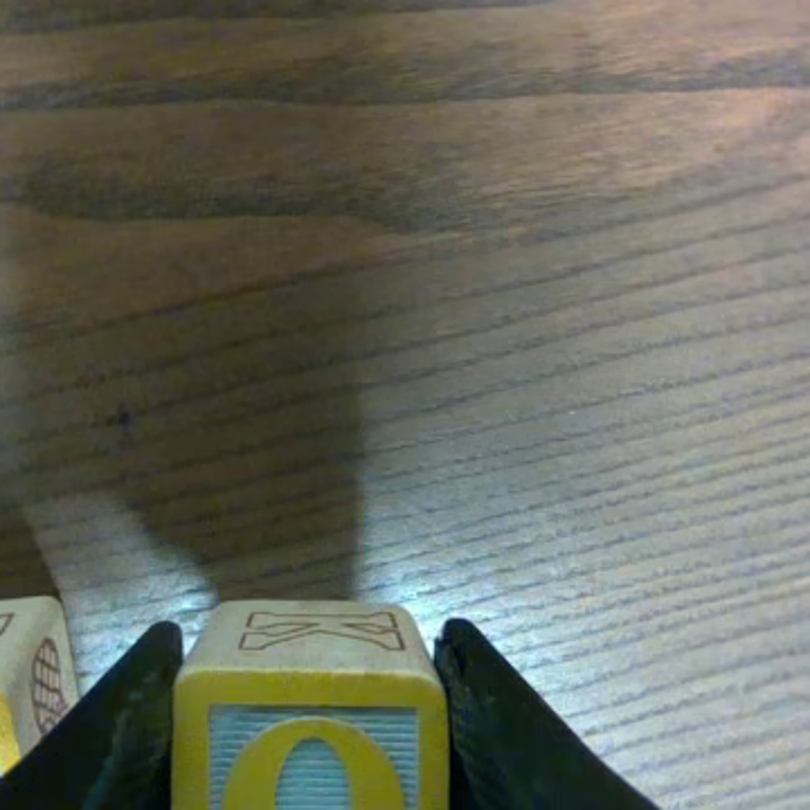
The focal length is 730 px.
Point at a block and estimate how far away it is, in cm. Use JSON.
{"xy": [309, 705], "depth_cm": 7.4}
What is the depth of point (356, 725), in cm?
7.4
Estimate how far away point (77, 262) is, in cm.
11.4
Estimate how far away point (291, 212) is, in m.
0.117
